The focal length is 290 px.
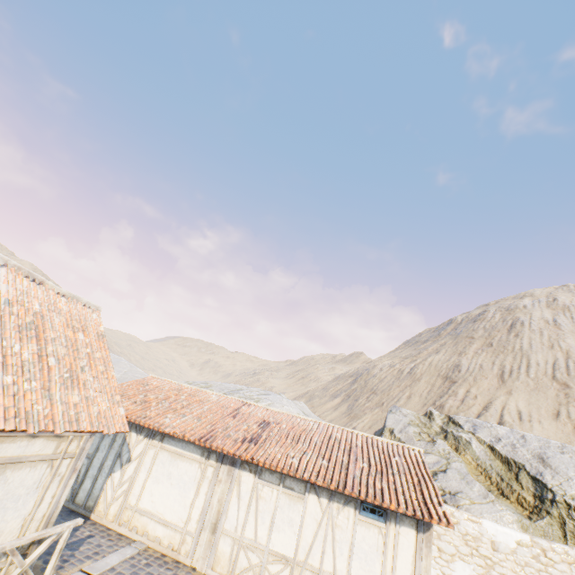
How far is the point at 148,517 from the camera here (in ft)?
28.7

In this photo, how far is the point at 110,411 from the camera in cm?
746

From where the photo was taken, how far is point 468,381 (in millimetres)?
43250

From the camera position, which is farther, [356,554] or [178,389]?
[178,389]

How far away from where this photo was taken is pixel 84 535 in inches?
318

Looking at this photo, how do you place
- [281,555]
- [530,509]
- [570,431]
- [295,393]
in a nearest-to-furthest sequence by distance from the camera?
[281,555]
[530,509]
[570,431]
[295,393]

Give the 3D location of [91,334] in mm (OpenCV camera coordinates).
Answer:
(-5804, 1395, 8500)

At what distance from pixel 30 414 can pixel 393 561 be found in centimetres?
897

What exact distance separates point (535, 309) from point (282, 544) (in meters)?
71.7

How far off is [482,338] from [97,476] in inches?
2517

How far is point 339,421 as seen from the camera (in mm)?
46312

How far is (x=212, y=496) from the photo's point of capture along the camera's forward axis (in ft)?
28.7

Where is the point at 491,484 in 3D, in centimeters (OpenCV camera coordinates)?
(963, 929, 1355)

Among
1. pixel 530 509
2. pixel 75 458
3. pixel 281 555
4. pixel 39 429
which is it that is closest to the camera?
pixel 39 429

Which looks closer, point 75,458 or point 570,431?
point 75,458

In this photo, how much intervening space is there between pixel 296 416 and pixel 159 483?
17.6ft

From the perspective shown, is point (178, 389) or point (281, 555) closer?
point (281, 555)

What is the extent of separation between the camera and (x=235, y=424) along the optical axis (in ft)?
33.1

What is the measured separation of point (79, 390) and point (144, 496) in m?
4.65

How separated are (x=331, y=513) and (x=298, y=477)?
4.79ft

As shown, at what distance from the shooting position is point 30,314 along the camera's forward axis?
269 inches

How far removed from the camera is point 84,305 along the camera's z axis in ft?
29.6

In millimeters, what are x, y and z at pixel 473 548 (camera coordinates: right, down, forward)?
(6050, 8511, 9375)
